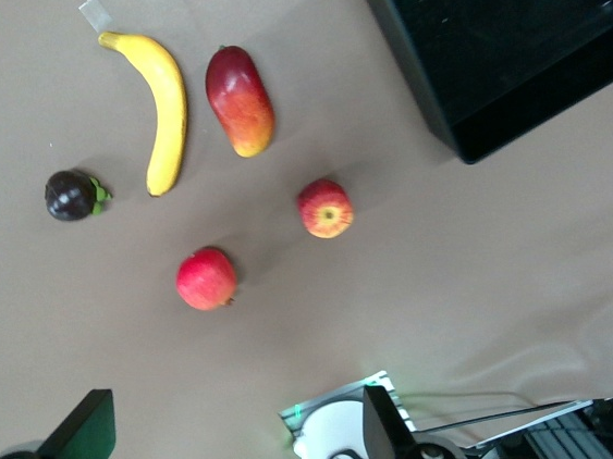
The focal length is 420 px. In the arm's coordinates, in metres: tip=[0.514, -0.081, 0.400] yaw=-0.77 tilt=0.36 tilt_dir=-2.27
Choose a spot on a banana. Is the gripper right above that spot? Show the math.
Banana: pixel (163, 108)
Spot straight below the gripper: (248, 155)
Error right in the picture ≈ -0.093 m
Error up in the picture ≈ 0.056 m
Picture right, in the arm's axes = (cos(yaw), sin(yaw)) = (cos(-0.77), sin(-0.77)) = (0.718, -0.696)
Picture up, in the arm's axes = (-sin(yaw), cos(yaw)) = (0.696, 0.718)
Move = error right * picture right + error up * picture up = -0.093 * (0.718, -0.696) + 0.056 * (0.696, 0.718) = (-0.028, 0.105) m
New position = tip + move = (0.514, -0.081) + (-0.028, 0.105) = (0.486, 0.024) m
Distance to move = sqrt((-0.028)^2 + 0.105^2) = 0.109 m
Lined up (within 0.02 m)? 0.109 >= 0.02, so no
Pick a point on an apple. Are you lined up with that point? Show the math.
Apple: pixel (326, 208)
Spot straight below the gripper: (248, 155)
Error right in the picture ≈ 0.090 m
Error up in the picture ≈ -0.062 m
Picture right, in the arm's axes = (cos(yaw), sin(yaw)) = (cos(-0.77), sin(-0.77)) = (0.718, -0.696)
Picture up, in the arm's axes = (-sin(yaw), cos(yaw)) = (0.696, 0.718)
Move = error right * picture right + error up * picture up = 0.090 * (0.718, -0.696) + (-0.062) * (0.696, 0.718) = (0.021, -0.107) m
New position = tip + move = (0.514, -0.081) + (0.021, -0.107) = (0.535, -0.188) m
Distance to move = sqrt(0.021^2 + (-0.107)^2) = 0.109 m
Lined up (within 0.02 m)? 0.109 >= 0.02, so no
